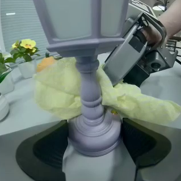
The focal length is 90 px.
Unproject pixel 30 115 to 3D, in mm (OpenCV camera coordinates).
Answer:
(-113, 51, 145)

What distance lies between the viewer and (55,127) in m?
0.075

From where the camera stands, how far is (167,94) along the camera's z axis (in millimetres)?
149

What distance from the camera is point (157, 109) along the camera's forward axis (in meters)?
0.080

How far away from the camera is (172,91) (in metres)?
0.153

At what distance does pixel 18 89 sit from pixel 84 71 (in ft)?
0.967

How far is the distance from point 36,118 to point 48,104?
0.234 ft

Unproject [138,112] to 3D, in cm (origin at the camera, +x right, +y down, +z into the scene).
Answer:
(5.5, 2.7, 9.1)

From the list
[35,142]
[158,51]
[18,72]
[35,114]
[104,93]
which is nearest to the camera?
[35,142]

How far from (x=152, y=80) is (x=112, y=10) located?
0.241 metres

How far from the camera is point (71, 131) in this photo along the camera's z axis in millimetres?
92

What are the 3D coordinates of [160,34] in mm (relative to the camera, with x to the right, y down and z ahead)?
(124, -96, 103)

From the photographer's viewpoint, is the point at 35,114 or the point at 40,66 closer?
the point at 35,114

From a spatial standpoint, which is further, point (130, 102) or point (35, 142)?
point (130, 102)

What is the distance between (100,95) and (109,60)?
4.5 cm

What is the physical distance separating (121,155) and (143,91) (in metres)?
0.142

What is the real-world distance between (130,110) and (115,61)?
0.061 metres

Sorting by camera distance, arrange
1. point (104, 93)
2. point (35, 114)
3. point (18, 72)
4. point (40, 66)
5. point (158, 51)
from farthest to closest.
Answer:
point (18, 72), point (40, 66), point (35, 114), point (158, 51), point (104, 93)

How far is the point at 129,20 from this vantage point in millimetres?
102

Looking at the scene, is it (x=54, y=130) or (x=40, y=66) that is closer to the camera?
(x=54, y=130)

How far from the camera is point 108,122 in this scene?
96mm

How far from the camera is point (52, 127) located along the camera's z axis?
0.074 metres

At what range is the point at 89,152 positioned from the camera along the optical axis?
8.6cm
